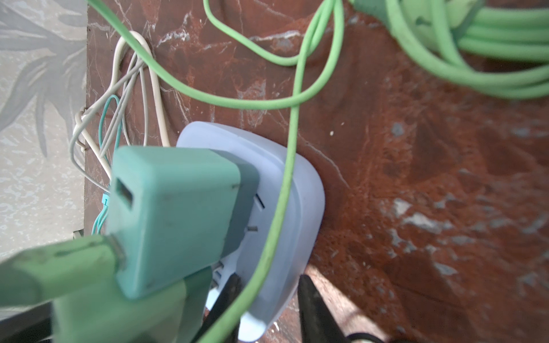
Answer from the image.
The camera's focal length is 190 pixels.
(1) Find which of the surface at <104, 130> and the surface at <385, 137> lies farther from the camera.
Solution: the surface at <104, 130>
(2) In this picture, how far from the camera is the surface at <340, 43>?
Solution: 85 mm
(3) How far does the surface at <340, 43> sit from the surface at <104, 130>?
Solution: 349 mm
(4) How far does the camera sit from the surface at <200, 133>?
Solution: 109 mm
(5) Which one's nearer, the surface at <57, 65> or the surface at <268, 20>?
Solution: the surface at <268, 20>
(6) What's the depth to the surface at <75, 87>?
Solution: 387 mm
